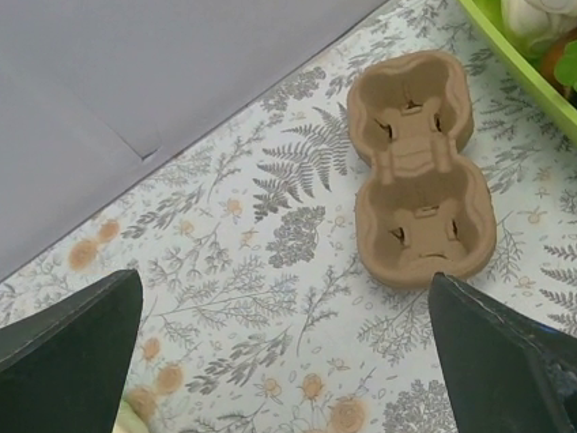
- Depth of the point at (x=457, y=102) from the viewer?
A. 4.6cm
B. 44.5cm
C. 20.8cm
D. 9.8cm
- B.
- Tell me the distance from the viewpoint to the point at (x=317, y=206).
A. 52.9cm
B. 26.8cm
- A.
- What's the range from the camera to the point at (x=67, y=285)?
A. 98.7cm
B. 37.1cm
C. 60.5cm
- C.
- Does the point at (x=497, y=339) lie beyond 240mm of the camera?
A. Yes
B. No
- B.
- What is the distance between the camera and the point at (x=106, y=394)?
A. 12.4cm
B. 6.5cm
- A.
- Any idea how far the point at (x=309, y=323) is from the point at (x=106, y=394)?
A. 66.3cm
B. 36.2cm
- B.
